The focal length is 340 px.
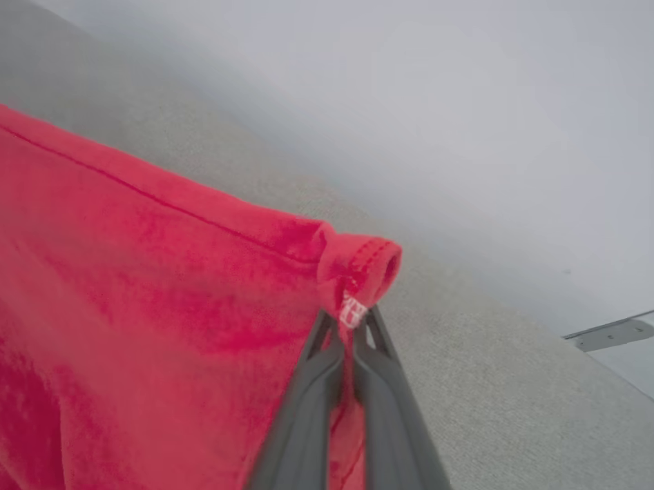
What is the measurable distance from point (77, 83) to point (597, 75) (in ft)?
1.696

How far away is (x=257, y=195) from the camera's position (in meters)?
0.351

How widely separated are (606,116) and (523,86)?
0.075 m

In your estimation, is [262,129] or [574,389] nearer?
[574,389]

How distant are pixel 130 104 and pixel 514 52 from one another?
15.43 inches

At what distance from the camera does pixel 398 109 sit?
382 mm

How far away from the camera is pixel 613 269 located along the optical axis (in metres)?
0.408

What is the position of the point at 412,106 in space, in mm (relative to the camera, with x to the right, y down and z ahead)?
(94, -152, 371)

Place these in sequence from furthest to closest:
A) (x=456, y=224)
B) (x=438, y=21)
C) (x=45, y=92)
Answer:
1. (x=456, y=224)
2. (x=45, y=92)
3. (x=438, y=21)

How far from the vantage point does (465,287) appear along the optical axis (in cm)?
35.5

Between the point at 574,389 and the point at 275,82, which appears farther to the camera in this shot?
the point at 275,82

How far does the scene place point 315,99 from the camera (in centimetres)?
42.6

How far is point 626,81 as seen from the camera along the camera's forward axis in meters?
0.252

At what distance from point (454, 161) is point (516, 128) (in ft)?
0.262

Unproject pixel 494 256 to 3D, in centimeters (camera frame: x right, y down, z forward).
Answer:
(24.8, 1.7, 49.6)

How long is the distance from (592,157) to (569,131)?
37 millimetres

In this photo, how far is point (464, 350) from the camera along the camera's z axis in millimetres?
319

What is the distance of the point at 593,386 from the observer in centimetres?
33.3

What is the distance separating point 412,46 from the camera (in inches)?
12.50

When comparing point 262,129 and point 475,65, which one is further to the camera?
point 262,129

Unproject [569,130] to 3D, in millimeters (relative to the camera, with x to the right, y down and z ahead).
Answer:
(227, -107, 307)

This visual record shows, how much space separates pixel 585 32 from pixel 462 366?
0.289 m

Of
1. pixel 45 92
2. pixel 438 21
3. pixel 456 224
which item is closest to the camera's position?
pixel 438 21
